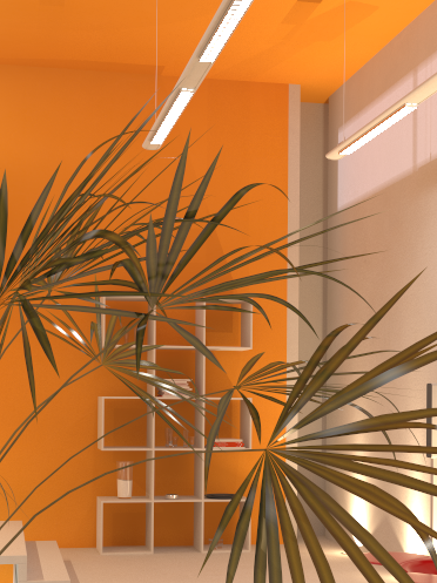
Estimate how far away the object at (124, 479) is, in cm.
817.5
